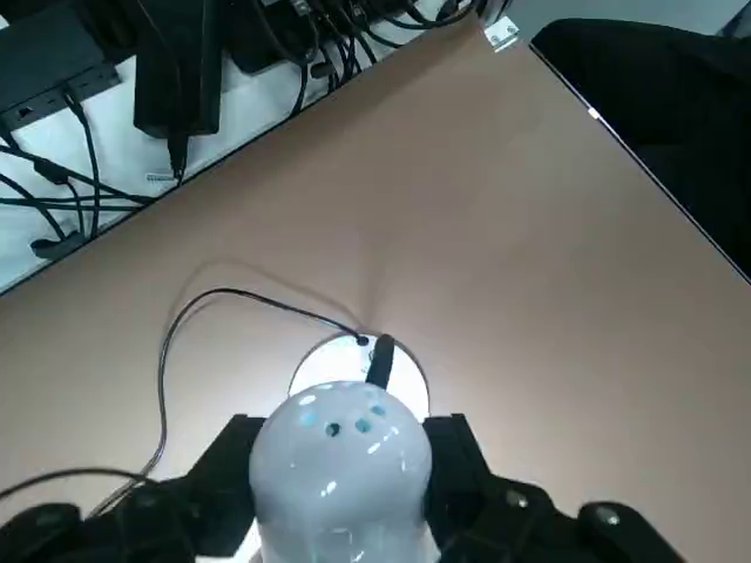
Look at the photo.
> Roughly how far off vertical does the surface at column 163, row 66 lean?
57°.
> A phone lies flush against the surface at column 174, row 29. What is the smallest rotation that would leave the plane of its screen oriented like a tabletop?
17°.
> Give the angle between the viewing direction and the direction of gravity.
17°.
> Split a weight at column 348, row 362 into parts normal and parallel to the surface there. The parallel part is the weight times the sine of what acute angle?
0°.
